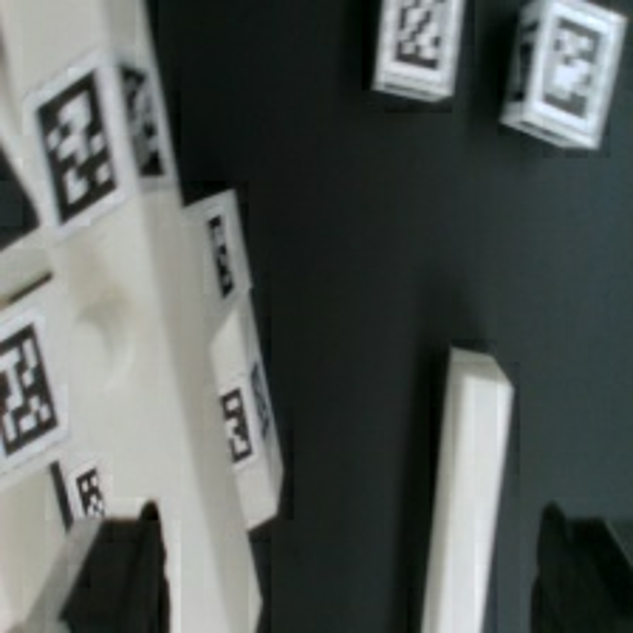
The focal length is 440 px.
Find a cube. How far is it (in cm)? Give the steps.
Pixel: (419, 40)
Opposite edges: (380, 44), (456, 52)
Apparent size = sqrt((456 - 380)^2 + (52 - 44)^2) = 76 px
Real size: about 3.2 cm
Depth = focal length * real size / apparent size = 440 * 3.2 / 76 = 18.5 cm
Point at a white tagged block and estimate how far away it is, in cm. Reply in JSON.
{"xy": [478, 408], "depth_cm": 20.5}
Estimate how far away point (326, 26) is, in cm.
21.8
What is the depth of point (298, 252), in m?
0.232
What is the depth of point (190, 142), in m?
0.229
